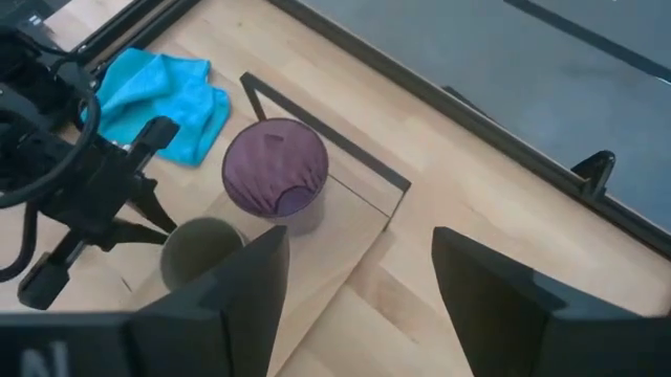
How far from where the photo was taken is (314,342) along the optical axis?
42.7 cm

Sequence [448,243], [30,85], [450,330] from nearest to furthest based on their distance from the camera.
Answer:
[448,243]
[450,330]
[30,85]

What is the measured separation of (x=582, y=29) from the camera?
1518 millimetres

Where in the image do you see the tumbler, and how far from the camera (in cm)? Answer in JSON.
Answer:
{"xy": [275, 169], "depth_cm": 38.4}

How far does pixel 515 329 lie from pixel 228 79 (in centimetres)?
57.3

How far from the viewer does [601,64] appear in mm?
1456

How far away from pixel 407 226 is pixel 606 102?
1.441m

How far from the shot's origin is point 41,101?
1.646 feet

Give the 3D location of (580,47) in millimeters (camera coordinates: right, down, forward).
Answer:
(1068, -622, 1489)

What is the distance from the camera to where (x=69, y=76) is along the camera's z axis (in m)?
0.537

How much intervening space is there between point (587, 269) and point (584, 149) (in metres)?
1.152

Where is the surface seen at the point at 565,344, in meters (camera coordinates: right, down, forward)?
(0.037, 0.025, 0.056)

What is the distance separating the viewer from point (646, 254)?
17.30 inches

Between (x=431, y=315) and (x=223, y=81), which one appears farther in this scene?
(x=223, y=81)

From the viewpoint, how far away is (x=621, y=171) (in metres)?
1.309

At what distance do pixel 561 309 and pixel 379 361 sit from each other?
1.327 feet

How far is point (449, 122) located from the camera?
51.2 centimetres

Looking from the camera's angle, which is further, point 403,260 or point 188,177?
point 188,177
